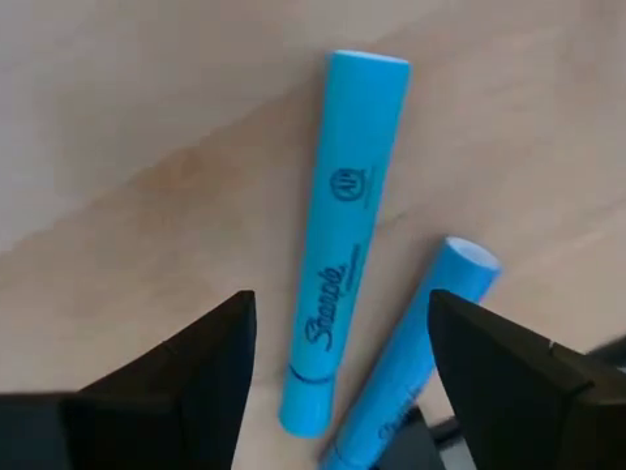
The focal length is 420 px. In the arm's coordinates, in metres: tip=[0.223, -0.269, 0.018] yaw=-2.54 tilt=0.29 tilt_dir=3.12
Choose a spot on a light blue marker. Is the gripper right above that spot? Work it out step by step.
Light blue marker: at (369, 77)
Going straight down, the gripper lands at: (334, 289)
Offset right in the image: about 0.007 m
Offset up in the image: about 0.056 m
Image right, in the arm's axes = (cos(yaw), sin(yaw)) = (cos(-2.54), sin(-2.54)) = (-0.824, -0.566)
Image up, in the arm's axes = (-sin(yaw), cos(yaw)) = (0.566, -0.824)
Move = offset right * image right + offset up * image up = 0.007 * (-0.824, -0.566) + 0.056 * (0.566, -0.824) = (0.026, -0.050) m
Goal = tip + move = (0.223, -0.269) + (0.026, -0.050) = (0.249, -0.319) m
Length of the move = sqrt(0.026^2 + (-0.050)^2) = 0.056 m
Lined up (within 0.02 m)? 0.056 >= 0.02, so no
